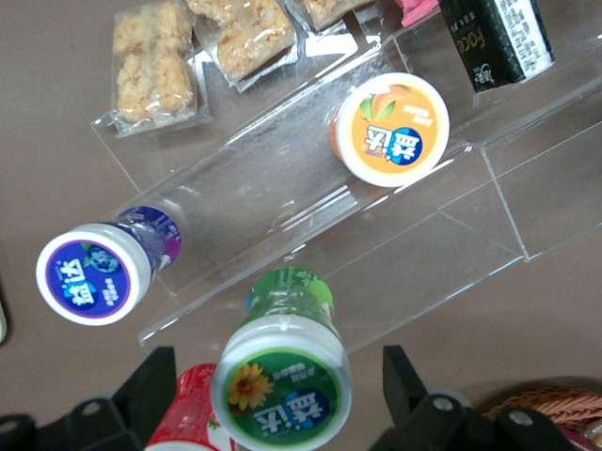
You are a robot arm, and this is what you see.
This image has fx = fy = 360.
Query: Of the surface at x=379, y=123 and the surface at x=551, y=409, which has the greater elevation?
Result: The surface at x=379, y=123 is higher.
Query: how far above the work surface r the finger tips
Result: I'd estimate 214 mm.
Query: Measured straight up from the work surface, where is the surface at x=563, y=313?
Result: Its height is 0 mm.
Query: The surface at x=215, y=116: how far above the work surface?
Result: It's 0 mm up.
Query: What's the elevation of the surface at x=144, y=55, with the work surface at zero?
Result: It's 42 mm up.
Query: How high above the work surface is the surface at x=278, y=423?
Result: Its height is 234 mm.
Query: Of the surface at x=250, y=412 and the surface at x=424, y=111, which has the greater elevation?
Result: It's the surface at x=250, y=412.
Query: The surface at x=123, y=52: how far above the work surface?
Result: It's 34 mm up.
